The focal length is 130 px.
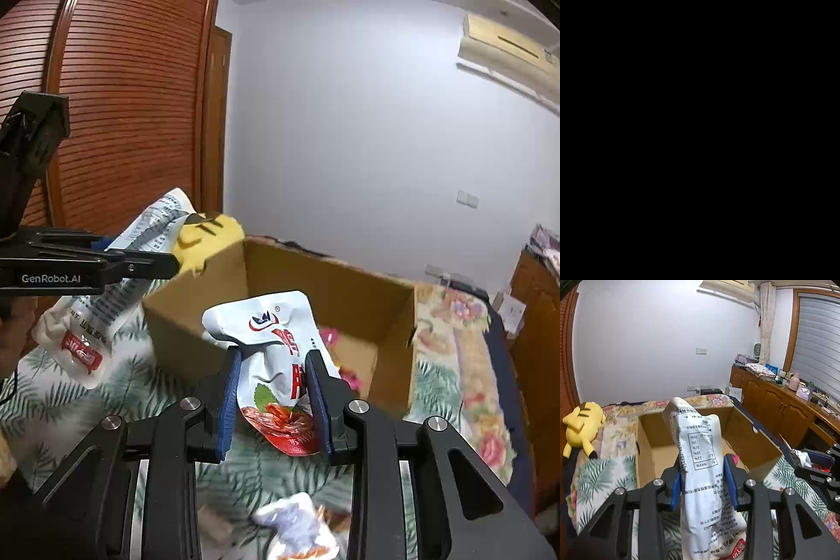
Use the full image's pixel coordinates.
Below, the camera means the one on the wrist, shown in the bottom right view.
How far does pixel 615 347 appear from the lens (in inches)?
50.31

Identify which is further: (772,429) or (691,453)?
(772,429)

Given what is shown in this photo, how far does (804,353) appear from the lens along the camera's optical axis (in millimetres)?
1204

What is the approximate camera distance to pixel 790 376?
132.8cm

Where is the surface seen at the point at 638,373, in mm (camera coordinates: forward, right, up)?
(1623, -864, 650)

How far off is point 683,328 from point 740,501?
1.943 m

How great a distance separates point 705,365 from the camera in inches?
76.32

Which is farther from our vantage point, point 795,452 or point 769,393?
point 769,393

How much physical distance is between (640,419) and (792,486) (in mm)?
498

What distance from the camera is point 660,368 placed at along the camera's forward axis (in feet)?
5.630

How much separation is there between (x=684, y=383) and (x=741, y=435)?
5.776ft

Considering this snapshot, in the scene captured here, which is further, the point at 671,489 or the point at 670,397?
the point at 670,397

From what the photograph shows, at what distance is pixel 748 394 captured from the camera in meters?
1.841

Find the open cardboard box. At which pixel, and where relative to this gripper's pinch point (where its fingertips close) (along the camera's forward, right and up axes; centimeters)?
(753,446), offset (21.9, 14.3, -3.6)

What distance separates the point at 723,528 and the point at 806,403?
1.473 meters

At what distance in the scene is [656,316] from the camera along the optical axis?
1.251 m

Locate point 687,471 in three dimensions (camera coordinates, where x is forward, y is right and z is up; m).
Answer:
(0.087, -0.009, -0.036)

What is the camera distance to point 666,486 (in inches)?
2.96

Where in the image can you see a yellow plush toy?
[582, 426]

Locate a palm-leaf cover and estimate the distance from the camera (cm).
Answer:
[599,474], 27.5 cm

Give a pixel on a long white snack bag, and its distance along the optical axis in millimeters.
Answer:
(703, 474), 90 millimeters
